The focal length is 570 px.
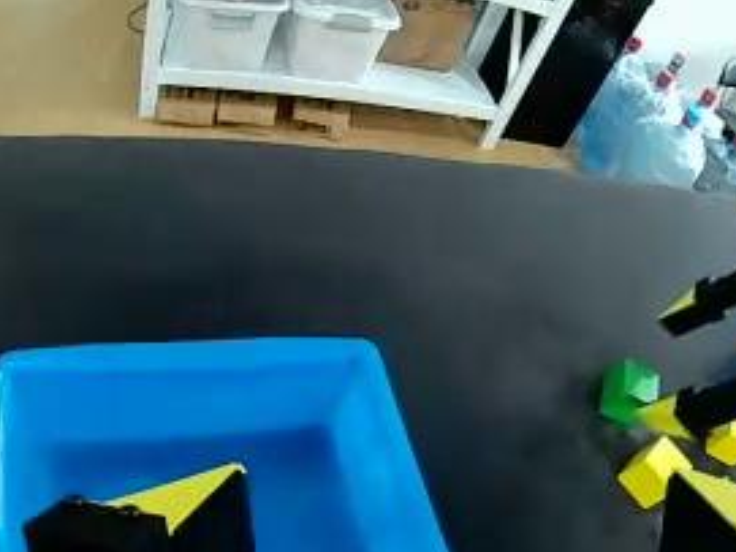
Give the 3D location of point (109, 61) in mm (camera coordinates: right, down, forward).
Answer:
(-854, -675, 1625)

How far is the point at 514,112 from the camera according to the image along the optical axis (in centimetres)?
185.3

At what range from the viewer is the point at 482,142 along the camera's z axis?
184.6 centimetres

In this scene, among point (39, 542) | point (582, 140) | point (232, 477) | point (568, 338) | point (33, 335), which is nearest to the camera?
point (39, 542)

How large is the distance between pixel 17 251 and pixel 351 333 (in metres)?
0.216

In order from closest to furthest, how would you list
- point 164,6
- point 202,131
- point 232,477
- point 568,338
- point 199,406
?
point 232,477 → point 199,406 → point 568,338 → point 164,6 → point 202,131

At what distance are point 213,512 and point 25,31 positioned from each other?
2104 mm

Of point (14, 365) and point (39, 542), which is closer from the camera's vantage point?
point (39, 542)

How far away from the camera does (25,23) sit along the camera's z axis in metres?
1.626

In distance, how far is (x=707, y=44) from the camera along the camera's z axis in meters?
2.247

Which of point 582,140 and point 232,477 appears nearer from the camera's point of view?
point 232,477

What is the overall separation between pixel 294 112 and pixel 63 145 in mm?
1321

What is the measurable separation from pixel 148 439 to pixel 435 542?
0.147m

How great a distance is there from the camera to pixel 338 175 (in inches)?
16.99

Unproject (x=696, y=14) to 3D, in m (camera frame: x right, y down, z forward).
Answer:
(1.477, -1.223, 2.125)

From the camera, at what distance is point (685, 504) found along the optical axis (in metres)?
0.098

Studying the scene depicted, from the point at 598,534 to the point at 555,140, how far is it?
1888mm

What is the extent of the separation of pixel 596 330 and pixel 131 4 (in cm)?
210.4

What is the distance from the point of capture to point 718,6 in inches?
82.34

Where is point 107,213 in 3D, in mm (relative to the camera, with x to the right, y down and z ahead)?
(-171, -39, 343)

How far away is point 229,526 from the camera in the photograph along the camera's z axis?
0.358 ft

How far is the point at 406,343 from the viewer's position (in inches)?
13.77

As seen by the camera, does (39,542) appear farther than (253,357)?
No
